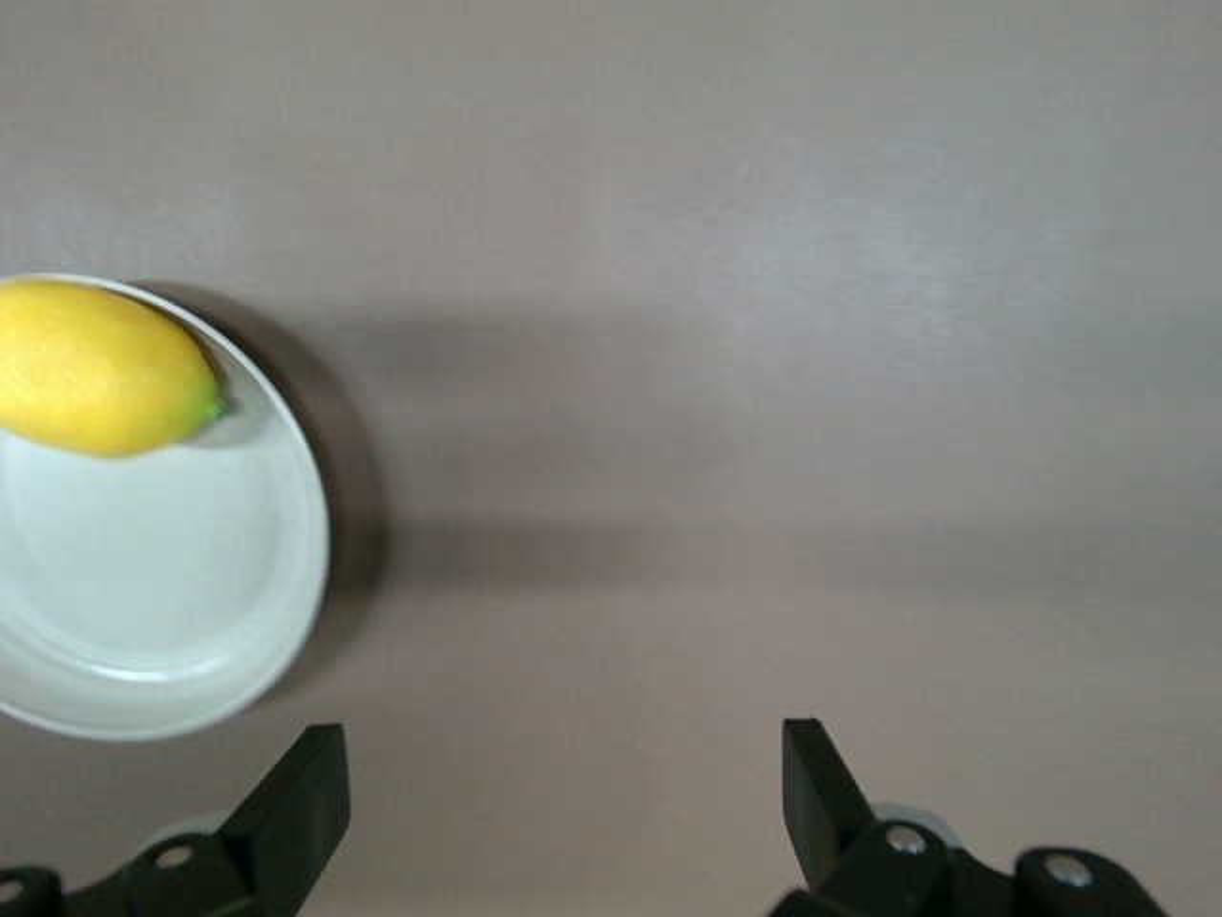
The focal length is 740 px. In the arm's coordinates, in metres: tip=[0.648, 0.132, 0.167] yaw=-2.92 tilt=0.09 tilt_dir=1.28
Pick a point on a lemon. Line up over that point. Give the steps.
Lemon: at (96, 369)
Where the gripper would land: (603, 520)
Error right in the picture ~ -0.181 m
Error up in the picture ~ 0.076 m
Picture right, in the arm's axes = (cos(yaw), sin(yaw)) = (cos(-2.92), sin(-2.92)) = (-0.976, -0.220)
Picture up, in the arm's axes = (-sin(yaw), cos(yaw)) = (0.220, -0.976)
Move = error right * picture right + error up * picture up = -0.181 * (-0.976, -0.220) + 0.076 * (0.220, -0.976) = (0.193, -0.034) m
Target = tip + move = (0.648, 0.132) + (0.193, -0.034) = (0.841, 0.098) m
Distance to move = sqrt(0.193**2 + (-0.034)**2) = 0.196 m
Already lined up (within 0.02 m)? 0.196 >= 0.02, so no
